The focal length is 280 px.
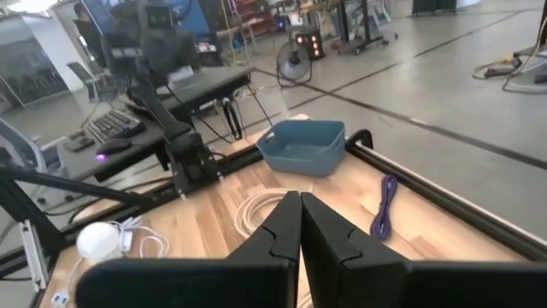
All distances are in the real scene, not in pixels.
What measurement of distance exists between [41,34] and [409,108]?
189.80 inches

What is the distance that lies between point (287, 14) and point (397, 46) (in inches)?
77.73

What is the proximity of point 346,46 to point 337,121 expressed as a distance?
4873 mm

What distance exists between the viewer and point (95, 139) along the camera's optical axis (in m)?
1.076

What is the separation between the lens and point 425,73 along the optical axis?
11.055 feet

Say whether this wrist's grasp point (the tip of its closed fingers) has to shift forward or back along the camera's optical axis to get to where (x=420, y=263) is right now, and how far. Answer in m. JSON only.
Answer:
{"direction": "back", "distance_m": 0.074}

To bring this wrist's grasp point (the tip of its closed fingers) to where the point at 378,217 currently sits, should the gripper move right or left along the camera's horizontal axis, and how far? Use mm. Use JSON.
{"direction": "right", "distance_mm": 174}

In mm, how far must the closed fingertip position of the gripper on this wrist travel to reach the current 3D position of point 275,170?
593

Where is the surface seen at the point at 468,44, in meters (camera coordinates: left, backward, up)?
(-2.683, -3.781, 1.529)

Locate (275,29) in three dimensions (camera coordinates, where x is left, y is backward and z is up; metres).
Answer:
(-0.026, -5.079, 2.307)

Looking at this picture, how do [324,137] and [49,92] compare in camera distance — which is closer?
[324,137]

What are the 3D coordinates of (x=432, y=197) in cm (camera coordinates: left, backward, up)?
(-28.2, -49.0, -7.5)

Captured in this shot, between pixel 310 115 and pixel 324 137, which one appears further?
pixel 310 115

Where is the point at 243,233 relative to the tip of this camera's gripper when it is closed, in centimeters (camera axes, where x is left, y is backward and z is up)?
(7.2, -43.6, -13.5)

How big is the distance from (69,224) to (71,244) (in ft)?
0.230

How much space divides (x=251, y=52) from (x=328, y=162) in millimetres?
4973

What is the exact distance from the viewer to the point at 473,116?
231.3cm

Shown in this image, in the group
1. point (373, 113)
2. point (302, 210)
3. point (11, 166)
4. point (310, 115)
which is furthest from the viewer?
point (310, 115)

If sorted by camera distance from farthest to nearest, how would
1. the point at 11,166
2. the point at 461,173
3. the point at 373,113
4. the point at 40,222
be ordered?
the point at 373,113
the point at 461,173
the point at 40,222
the point at 11,166

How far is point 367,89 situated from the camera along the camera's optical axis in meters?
3.390

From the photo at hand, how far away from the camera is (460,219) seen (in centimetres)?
45.1

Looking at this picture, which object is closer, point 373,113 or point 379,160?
point 379,160

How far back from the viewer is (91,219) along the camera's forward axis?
0.700 meters

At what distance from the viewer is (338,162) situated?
65.2 cm

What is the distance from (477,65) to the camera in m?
3.153

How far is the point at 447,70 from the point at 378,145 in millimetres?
1780

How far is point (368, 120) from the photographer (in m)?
2.736
